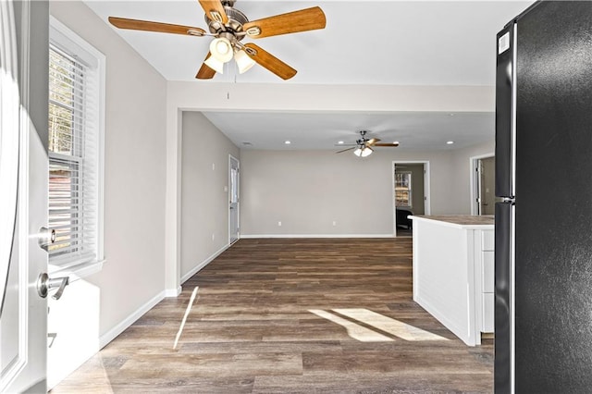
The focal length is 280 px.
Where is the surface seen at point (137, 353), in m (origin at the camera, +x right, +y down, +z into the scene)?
(-1.14, 1.12, 1.98)

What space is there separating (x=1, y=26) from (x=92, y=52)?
181 centimetres

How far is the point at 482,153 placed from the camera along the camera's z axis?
21.8ft

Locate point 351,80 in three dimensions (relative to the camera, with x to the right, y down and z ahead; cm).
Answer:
(63, -131, 313)

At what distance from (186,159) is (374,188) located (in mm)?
5328

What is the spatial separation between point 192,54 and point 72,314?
2298mm

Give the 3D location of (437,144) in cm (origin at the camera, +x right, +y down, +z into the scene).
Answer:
(348, -129, 684)

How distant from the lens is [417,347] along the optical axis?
81.4 inches

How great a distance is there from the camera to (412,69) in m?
2.90

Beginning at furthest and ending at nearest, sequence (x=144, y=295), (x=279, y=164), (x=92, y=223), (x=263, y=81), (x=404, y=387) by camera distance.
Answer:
(x=279, y=164), (x=263, y=81), (x=144, y=295), (x=92, y=223), (x=404, y=387)

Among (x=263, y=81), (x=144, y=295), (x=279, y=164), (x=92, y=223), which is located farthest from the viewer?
(x=279, y=164)

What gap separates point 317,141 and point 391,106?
3112mm

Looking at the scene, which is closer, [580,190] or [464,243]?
[580,190]

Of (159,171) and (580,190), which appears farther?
(159,171)

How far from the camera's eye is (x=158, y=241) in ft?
9.61

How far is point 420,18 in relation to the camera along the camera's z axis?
2072mm

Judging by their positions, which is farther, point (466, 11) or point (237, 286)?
point (237, 286)

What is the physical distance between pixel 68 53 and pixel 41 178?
5.42 ft

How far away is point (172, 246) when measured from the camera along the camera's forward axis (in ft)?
10.2

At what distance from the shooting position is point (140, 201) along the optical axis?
256cm

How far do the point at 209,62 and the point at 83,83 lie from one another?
966 millimetres

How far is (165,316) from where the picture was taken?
8.45 ft

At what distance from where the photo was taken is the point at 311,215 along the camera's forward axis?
7.63 metres
